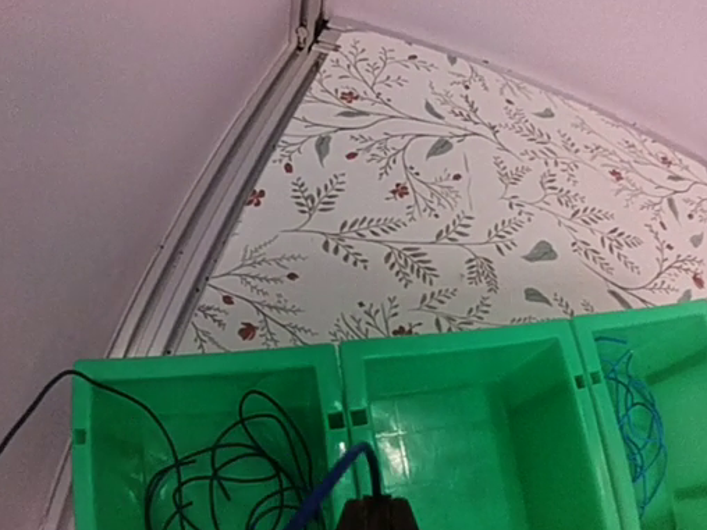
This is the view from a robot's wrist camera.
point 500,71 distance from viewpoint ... 45 centimetres
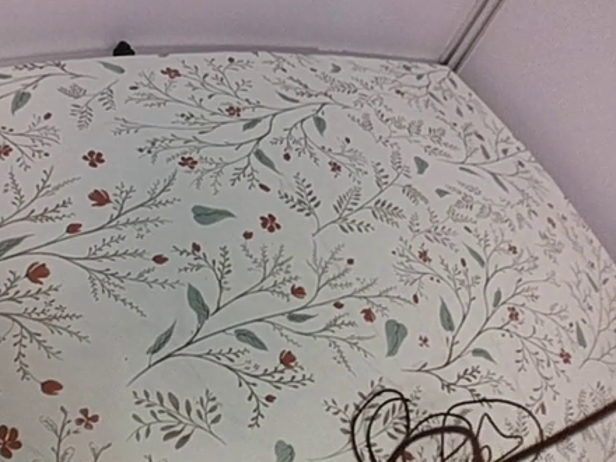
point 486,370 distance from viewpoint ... 36 centimetres
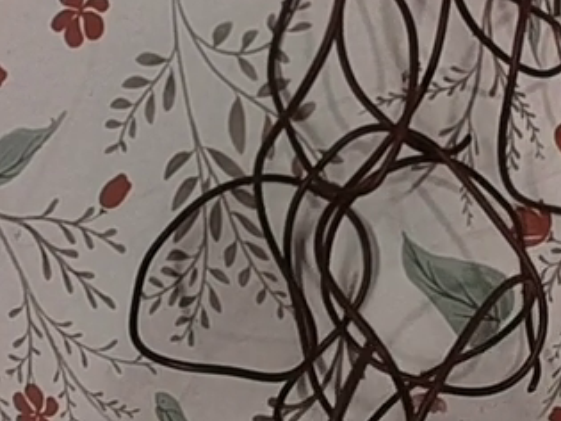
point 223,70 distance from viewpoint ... 15 centimetres
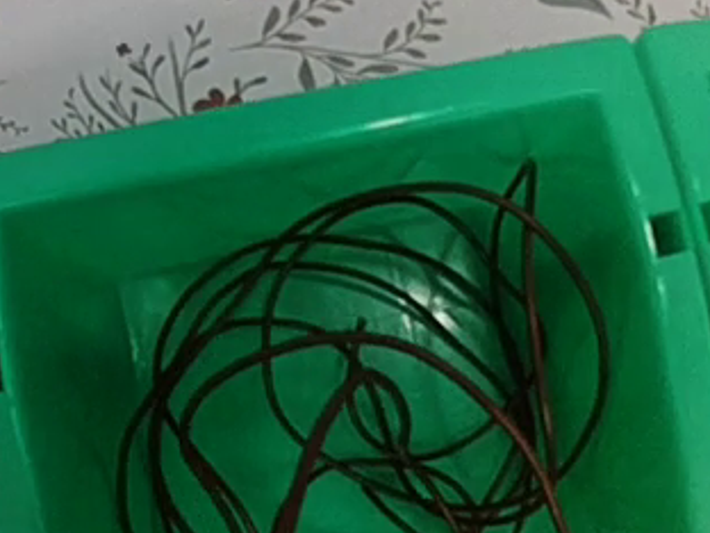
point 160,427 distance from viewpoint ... 18 centimetres
